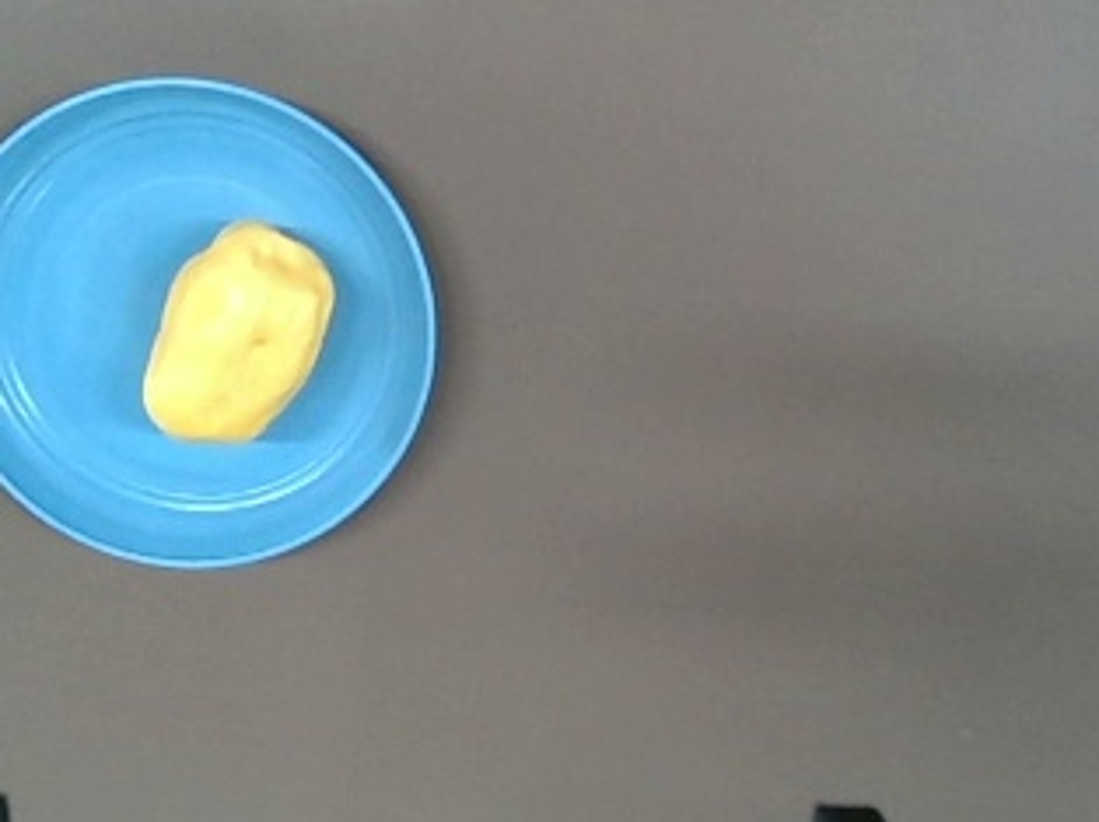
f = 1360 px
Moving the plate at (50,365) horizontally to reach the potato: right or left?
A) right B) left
A)
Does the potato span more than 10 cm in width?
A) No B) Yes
A)
